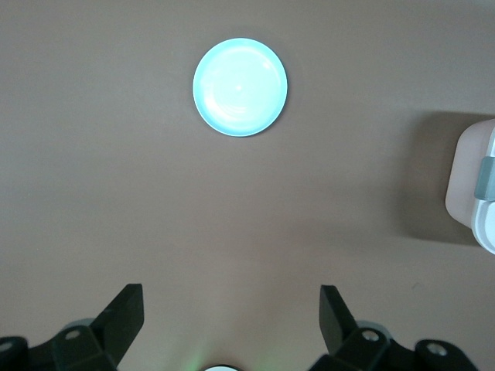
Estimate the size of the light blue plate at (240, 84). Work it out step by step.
Physical span ≈ 18.5 cm
Edge pixels: (240, 39), (240, 136)
Span in the image = 136 - 39 = 97 px
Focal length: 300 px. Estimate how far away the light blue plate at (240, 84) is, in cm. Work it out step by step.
Distance from the camera = focal length * physical span / span in the image = 300 * 18.5 / 97 = 57.2 cm
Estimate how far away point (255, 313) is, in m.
0.672
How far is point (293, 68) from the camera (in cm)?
58.2
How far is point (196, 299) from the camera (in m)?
0.680
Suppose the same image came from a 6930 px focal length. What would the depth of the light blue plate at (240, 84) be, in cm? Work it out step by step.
Distance from the camera = focal length * physical span / span in the image = 6930 * 18.5 / 97 = 1321.7 cm
